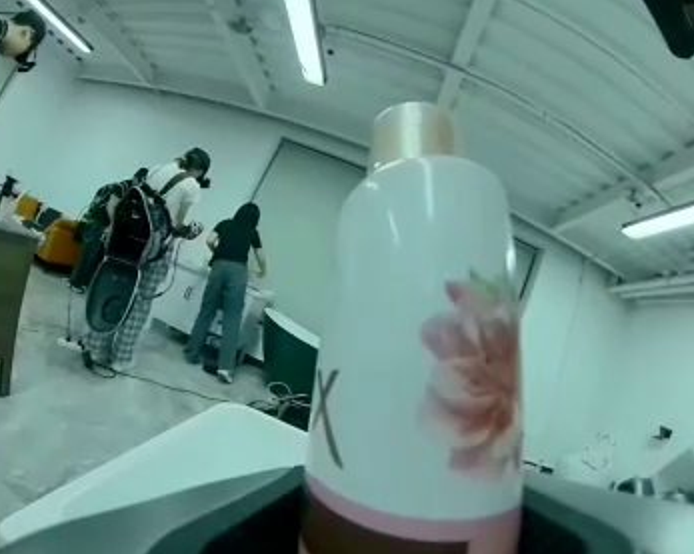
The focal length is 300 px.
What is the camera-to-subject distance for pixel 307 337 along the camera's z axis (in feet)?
9.80

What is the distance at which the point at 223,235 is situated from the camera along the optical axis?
108.29 inches

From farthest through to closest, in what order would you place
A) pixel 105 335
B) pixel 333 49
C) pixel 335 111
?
1. pixel 335 111
2. pixel 333 49
3. pixel 105 335

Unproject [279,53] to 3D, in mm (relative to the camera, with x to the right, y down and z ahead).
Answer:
(-714, -2230, 2721)

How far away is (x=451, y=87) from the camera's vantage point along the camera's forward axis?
210.3 centimetres

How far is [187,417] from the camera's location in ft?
5.64

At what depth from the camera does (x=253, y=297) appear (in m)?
2.95

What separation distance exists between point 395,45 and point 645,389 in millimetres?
4255

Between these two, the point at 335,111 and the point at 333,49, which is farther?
the point at 335,111

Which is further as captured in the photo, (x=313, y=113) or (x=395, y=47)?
(x=313, y=113)

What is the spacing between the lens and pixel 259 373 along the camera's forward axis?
10.167 ft

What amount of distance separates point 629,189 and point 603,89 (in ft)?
3.14

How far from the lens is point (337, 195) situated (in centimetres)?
367.4

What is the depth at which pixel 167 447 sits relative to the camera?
563 mm

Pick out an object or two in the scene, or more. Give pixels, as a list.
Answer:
- bottle (411, 465)

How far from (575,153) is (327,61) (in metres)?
2.39

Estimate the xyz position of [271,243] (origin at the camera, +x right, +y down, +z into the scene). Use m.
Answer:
(-0.902, -0.409, 3.610)

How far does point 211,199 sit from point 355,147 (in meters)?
1.86
